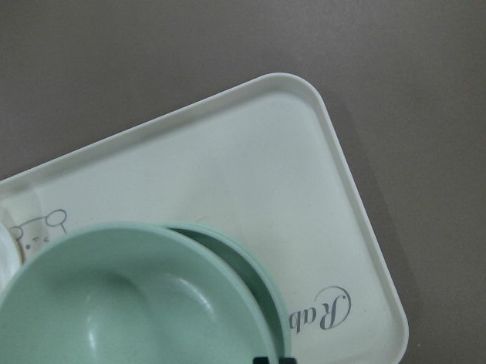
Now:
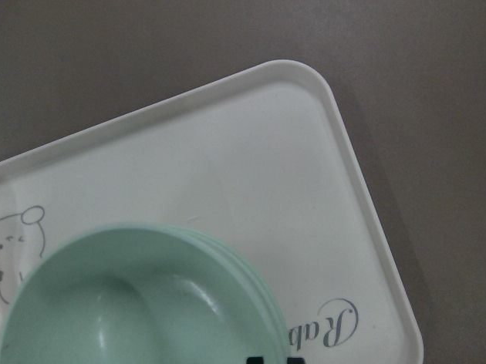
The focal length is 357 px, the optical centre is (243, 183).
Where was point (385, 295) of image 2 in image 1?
[374, 283]
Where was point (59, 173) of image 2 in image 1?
[79, 180]
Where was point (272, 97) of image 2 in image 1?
[270, 106]
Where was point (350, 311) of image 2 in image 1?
[344, 297]
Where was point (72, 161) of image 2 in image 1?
[90, 168]
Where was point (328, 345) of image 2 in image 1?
[324, 327]
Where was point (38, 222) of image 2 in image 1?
[61, 224]
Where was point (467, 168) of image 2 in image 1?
[447, 167]
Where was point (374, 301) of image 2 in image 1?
[365, 288]
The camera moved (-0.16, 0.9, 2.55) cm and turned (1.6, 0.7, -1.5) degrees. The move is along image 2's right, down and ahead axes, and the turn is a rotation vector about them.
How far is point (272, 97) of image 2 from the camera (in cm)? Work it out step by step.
Match in image 1: (270, 106)
Lens distortion: small
Without the rotation = (270, 106) rotated by (-1.6, -0.7, 1.5) degrees = (267, 117)
Parallax in y = 117 - 97 = 20 px
Pixels from centre = 117 - 183 = -66 px
Depth = (focal length * move down - pixels from centre * move ahead) / parallax = (357 * 0.9 - (-66) * 2.55) / 20 = (321.3 - (-168.3)) / 20 = 489.6 / 20 = 24.5 cm
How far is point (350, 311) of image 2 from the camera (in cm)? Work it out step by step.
Match in image 1: (344, 297)
Lens distortion: small
Without the rotation = (344, 297) rotated by (-1.6, -0.7, 1.5) degrees = (337, 310)
Parallax in x = 337 - 350 = -13 px
Pixels from centre = 337 - 243 = 94 px
Depth = (focal length * move right - pixels from centre * move ahead) / parallax = (357 * (-0.16) - 94 * 2.55) / (-13) = (-57.12 - 239.7) / (-13) = -296.82 / (-13) = 22.8 cm
